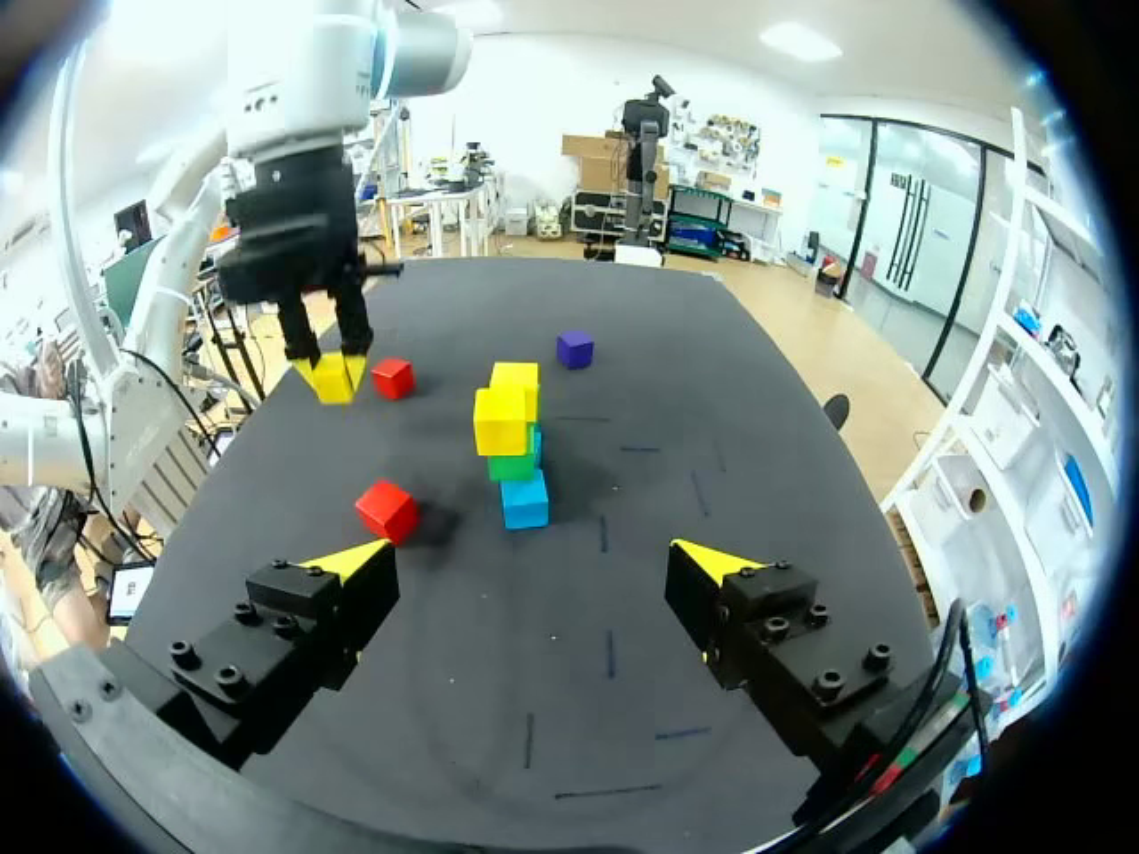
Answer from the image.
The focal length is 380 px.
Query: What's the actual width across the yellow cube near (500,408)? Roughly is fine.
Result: 3 cm.
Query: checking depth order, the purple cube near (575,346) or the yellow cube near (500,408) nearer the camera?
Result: The yellow cube.
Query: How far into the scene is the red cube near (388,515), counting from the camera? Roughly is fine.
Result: 23 cm.
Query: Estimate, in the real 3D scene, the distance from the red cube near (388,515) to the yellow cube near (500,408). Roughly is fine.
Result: 10 cm.
